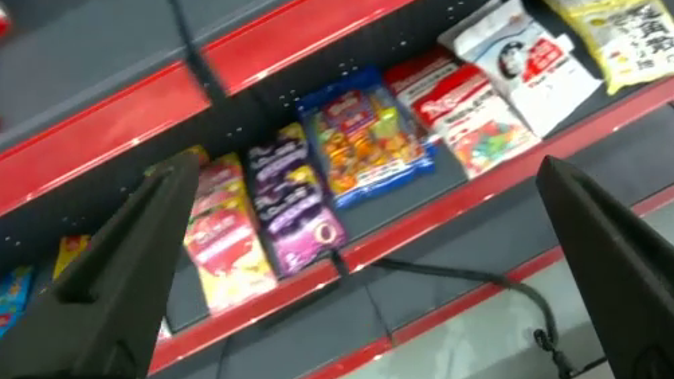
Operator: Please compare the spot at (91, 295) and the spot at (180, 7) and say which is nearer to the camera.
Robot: the spot at (91, 295)
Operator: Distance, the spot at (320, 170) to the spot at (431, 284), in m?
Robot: 0.444 m
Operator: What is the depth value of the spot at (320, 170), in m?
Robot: 0.738 m
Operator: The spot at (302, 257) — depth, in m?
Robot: 0.671 m
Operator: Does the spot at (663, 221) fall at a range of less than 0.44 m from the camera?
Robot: no
